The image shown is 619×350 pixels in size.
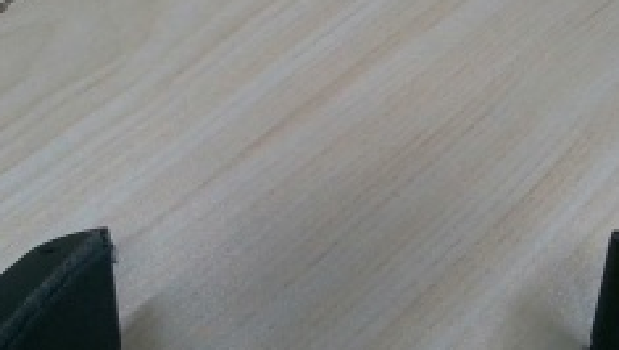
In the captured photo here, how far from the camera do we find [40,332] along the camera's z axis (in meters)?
0.066

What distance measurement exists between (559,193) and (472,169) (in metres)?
0.019

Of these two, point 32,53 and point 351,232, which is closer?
point 351,232

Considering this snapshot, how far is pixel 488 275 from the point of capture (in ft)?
0.371

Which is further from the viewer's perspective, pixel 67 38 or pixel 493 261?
pixel 67 38

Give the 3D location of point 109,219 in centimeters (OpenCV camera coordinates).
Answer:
(-4.2, 0.9, 11.9)

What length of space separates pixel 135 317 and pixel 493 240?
0.240 ft

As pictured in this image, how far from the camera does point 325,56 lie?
0.467ft

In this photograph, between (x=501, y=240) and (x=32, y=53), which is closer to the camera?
(x=501, y=240)

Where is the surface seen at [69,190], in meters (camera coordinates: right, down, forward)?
(-0.052, 0.004, 0.123)

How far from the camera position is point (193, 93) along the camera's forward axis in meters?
0.136

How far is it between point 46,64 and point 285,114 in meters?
0.060

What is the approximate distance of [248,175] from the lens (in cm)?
12.5

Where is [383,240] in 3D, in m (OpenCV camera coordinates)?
(0.015, 0.014, 0.117)

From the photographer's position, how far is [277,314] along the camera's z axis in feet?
0.356

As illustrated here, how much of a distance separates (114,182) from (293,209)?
0.129 ft

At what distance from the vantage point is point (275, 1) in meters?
0.152

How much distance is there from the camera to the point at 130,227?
11.8 centimetres

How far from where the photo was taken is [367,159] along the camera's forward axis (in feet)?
0.417

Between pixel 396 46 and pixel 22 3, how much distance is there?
97mm
